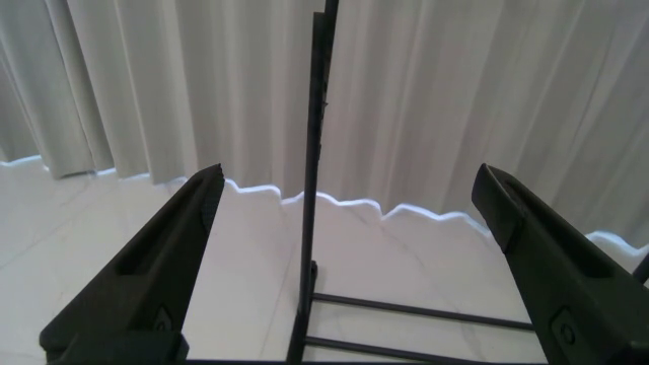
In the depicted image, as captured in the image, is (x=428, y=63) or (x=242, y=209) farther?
(x=242, y=209)

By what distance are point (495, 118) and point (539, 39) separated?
0.270m

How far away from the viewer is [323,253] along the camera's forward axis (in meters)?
1.144

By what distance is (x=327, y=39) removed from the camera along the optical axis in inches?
19.35

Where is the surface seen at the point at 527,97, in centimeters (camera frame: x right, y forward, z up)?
(68.4, 109.2, 29.3)

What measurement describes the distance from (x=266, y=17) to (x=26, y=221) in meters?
1.084

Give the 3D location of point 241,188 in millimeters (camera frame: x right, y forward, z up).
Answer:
(-347, 1416, -13)

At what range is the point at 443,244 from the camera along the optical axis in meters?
1.231

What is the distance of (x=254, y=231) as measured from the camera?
1.199 m

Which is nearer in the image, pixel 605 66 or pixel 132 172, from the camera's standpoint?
pixel 605 66

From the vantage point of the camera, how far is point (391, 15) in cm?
103.9

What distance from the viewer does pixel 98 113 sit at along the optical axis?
4.237 feet

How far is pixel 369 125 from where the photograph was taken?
1.230 m

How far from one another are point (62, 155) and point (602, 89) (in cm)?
199.2

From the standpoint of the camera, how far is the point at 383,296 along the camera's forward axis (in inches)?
39.43

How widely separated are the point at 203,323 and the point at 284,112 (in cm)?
75.5

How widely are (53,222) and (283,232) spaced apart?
0.802 m

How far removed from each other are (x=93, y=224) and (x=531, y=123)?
1.564 meters

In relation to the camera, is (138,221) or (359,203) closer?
(138,221)

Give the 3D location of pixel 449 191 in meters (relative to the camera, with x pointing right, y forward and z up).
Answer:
(0.507, 1.315, -0.024)

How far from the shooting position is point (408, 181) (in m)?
1.332
